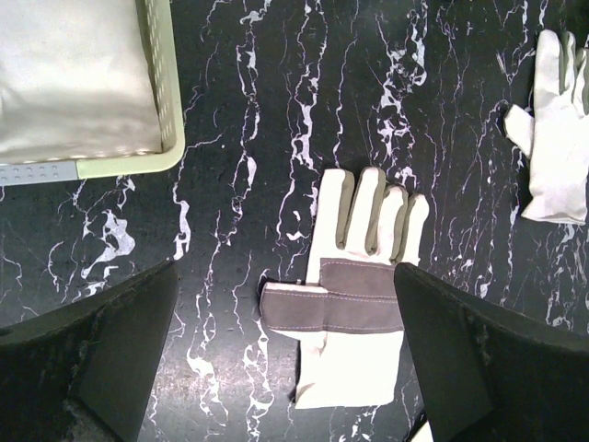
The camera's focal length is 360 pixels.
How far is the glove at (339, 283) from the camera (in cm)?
37.8
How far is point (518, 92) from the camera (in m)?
0.47
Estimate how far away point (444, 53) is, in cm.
41.6
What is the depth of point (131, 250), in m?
0.30
